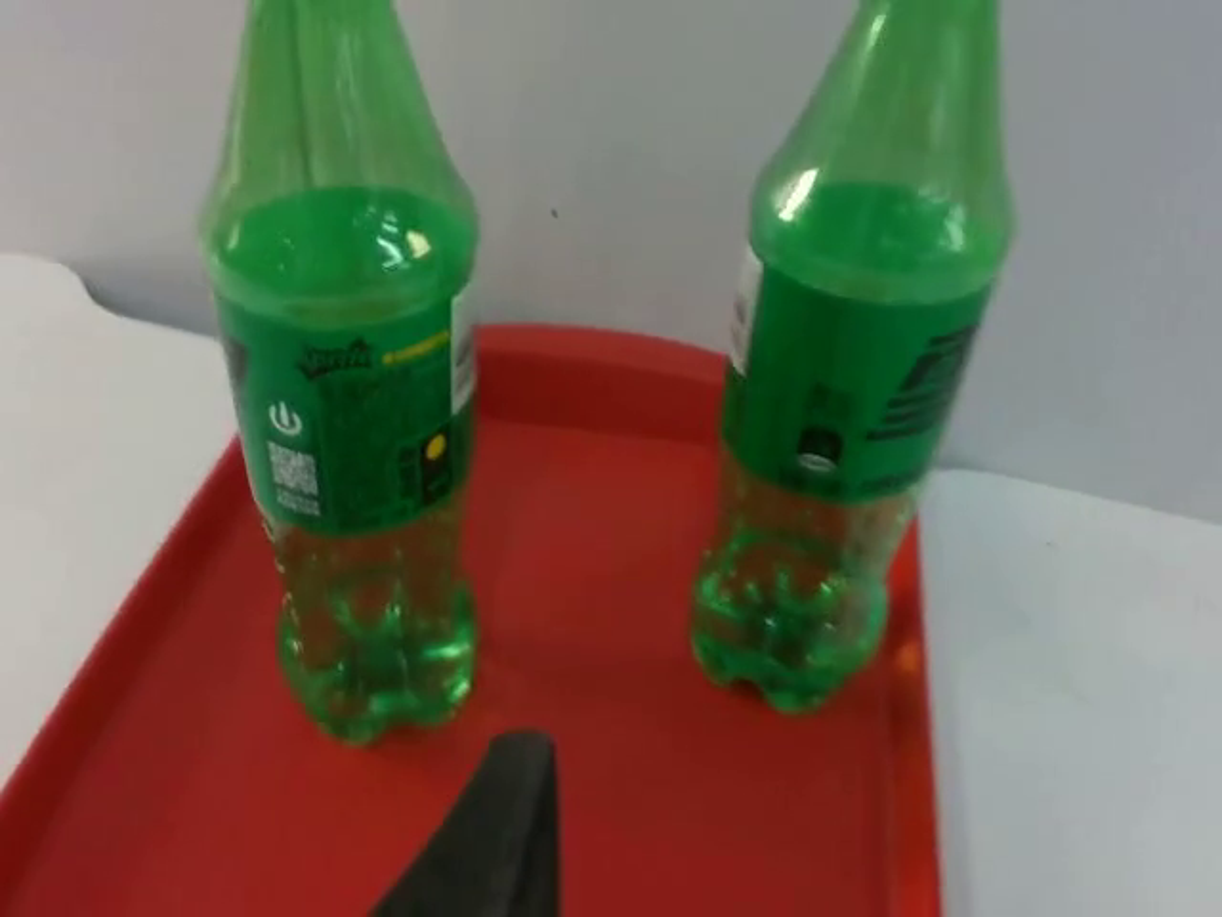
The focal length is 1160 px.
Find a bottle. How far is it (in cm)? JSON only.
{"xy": [337, 234], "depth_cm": 24.1}
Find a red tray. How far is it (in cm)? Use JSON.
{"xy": [176, 791], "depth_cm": 33.5}
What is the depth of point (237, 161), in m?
0.24
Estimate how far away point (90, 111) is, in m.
0.49
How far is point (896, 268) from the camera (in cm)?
26.1
